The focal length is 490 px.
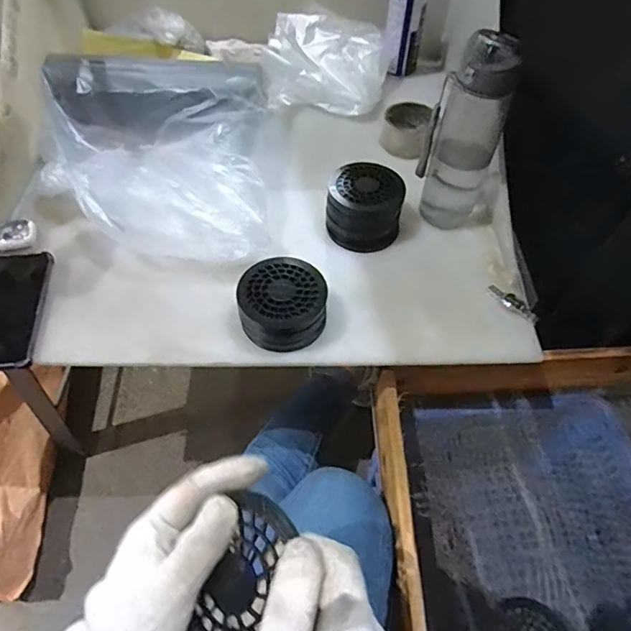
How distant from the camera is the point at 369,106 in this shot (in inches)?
32.17

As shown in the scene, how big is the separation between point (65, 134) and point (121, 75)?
111 mm

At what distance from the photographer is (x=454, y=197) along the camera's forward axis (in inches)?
25.79

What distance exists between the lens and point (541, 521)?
79.1 centimetres

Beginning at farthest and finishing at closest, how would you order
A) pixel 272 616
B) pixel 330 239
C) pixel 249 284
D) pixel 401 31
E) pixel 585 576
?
pixel 401 31 > pixel 585 576 > pixel 330 239 > pixel 249 284 > pixel 272 616

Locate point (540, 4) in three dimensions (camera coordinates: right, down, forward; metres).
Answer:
(0.366, -0.507, 0.798)

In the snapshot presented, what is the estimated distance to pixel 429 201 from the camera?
0.660m

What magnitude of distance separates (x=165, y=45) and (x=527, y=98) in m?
0.625

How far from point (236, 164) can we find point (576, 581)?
0.787m

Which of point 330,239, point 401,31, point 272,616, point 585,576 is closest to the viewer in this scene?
point 272,616

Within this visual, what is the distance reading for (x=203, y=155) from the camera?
0.657 m

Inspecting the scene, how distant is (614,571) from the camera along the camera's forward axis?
0.678 m

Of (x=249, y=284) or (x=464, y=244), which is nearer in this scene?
(x=249, y=284)

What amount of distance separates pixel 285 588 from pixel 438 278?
463 millimetres

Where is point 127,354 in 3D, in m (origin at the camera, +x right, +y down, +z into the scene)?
(-0.206, 0.043, 0.532)

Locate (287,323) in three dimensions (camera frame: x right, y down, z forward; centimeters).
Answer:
(-3.0, 0.8, 51.2)

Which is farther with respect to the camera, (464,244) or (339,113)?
(339,113)

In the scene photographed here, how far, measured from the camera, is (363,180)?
622 millimetres

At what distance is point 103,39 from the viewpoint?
2.551ft

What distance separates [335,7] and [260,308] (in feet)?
2.247

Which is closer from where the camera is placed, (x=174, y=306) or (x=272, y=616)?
(x=272, y=616)

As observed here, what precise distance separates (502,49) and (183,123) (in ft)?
1.342

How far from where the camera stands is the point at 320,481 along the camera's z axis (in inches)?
21.34
